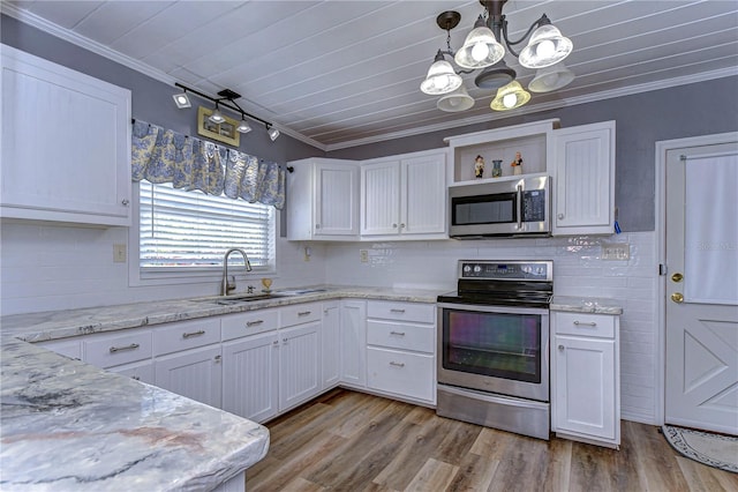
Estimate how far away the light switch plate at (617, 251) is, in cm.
273.8
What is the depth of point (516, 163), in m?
2.961
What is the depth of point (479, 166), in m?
3.105
